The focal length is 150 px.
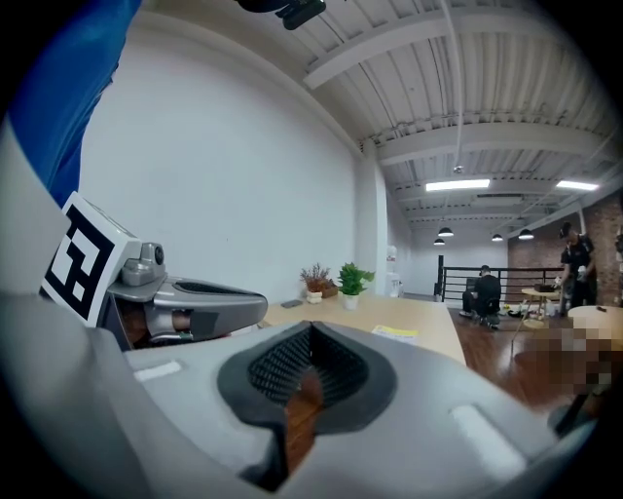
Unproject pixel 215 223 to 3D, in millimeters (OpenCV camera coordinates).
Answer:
(-514, -128, 678)

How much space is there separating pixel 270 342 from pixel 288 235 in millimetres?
1004

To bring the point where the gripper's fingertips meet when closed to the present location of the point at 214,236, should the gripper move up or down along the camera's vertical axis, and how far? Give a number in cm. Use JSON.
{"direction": "up", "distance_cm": 11.4}

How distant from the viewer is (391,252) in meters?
2.374

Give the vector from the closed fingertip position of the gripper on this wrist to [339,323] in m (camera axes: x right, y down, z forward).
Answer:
(0.134, 0.318, 0.562)

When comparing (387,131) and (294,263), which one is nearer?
(294,263)

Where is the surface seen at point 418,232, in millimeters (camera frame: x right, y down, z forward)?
(3981, -591, 4857)

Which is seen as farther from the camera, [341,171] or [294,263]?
[341,171]

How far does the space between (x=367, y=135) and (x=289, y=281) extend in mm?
2448

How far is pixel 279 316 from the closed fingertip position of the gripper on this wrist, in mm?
714

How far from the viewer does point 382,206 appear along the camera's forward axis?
6.564 feet

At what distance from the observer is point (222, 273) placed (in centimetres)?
70.5

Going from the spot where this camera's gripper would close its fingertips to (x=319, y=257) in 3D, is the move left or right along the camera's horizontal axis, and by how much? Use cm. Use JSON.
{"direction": "right", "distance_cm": 6.4}

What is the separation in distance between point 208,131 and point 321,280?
3.804ft

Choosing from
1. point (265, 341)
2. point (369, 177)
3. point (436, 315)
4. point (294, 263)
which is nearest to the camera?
point (265, 341)

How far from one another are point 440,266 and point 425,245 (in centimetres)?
152.7

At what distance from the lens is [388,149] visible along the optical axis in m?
1.915

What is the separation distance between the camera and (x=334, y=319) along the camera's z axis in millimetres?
719

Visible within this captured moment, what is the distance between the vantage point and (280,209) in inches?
39.19

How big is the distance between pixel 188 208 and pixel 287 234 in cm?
64.2

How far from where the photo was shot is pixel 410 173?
270.2cm

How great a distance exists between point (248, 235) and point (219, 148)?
542 mm

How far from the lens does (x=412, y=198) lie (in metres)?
3.262

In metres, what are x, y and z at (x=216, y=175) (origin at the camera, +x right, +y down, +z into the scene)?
(-0.528, -0.392, 0.662)

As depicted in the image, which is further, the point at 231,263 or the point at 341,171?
the point at 341,171

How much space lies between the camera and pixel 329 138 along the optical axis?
146.1 centimetres

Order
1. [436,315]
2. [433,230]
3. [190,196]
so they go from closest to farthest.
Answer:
1. [190,196]
2. [436,315]
3. [433,230]
